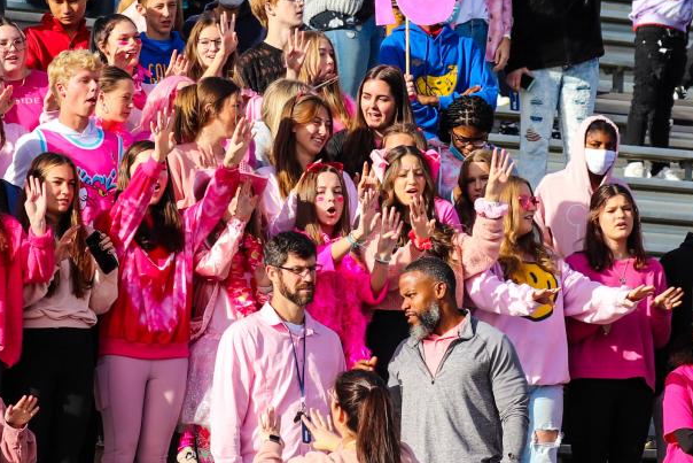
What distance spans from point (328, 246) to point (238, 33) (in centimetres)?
621

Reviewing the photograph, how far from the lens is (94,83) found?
20.1m

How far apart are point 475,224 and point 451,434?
1.94m

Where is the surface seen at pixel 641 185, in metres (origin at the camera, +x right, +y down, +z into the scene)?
(1.63, -0.25, 27.15)

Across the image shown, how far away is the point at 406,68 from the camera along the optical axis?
25017 millimetres

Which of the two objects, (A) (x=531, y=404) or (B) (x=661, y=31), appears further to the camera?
(B) (x=661, y=31)

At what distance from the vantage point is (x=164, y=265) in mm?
19006

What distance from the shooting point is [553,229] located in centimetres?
2130

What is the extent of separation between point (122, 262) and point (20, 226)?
1.58ft

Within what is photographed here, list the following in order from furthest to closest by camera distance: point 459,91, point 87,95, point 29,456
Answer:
1. point 459,91
2. point 87,95
3. point 29,456

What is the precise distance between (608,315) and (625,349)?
0.46 m

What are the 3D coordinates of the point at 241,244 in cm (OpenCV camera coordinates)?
(-42, 5, 1950)

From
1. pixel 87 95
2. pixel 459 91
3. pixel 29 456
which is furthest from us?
pixel 459 91

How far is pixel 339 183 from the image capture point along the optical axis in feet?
65.0

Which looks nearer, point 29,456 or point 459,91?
point 29,456

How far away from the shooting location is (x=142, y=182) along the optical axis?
755 inches

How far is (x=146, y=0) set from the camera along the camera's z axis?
23.3m

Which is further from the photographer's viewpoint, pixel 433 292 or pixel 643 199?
pixel 643 199

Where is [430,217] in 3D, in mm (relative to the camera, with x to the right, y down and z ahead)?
(342, -56, 19978)

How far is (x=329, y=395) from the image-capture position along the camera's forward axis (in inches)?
716

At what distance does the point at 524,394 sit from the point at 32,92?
4.62 metres

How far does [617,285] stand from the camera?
65.6ft

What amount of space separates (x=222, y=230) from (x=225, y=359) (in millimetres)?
1551
